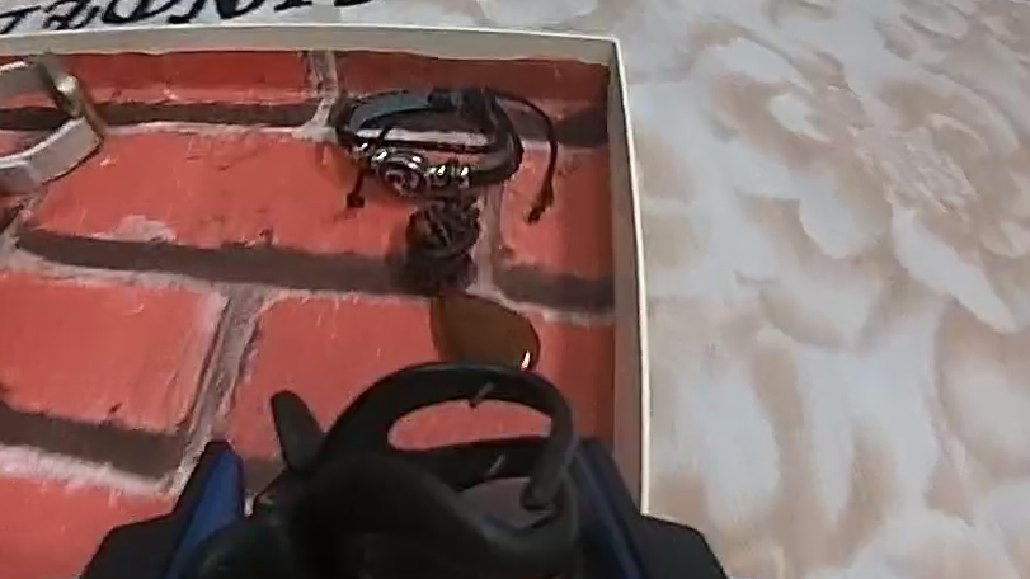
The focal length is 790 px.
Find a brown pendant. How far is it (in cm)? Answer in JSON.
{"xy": [471, 329], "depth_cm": 23.5}
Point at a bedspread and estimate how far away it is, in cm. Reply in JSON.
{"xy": [1029, 290], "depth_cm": 22.0}
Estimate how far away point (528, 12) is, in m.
0.360
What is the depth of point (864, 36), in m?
0.331
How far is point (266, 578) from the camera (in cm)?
8.4
